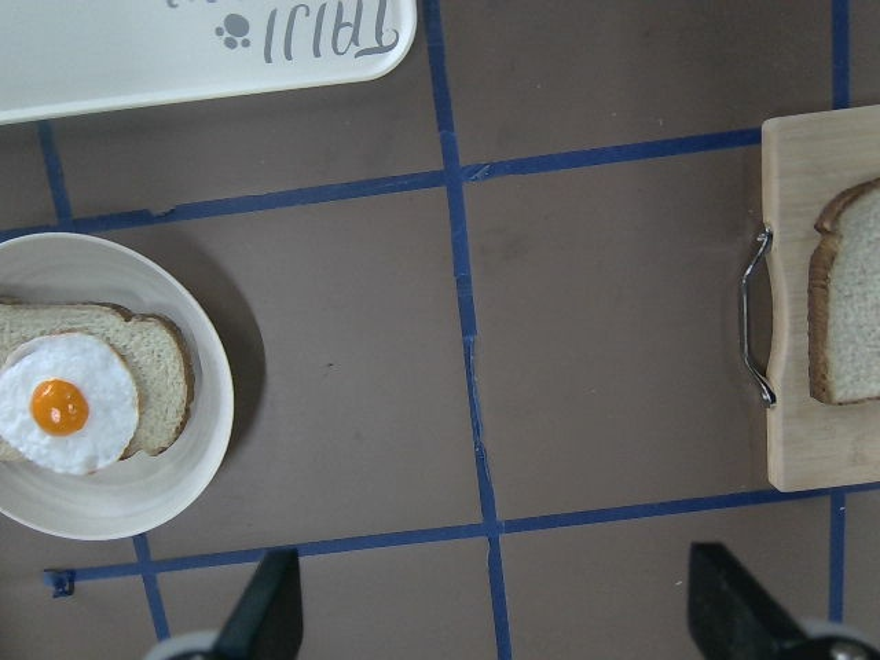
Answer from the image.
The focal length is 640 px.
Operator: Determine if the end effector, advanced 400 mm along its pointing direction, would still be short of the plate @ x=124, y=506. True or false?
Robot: False
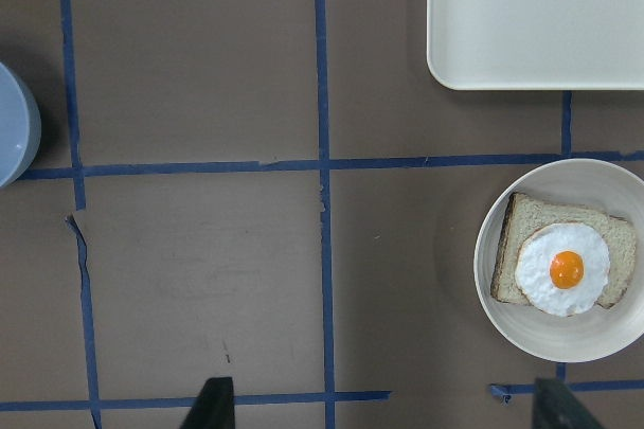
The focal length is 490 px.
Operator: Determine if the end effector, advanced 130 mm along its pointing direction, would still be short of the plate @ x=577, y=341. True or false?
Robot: True
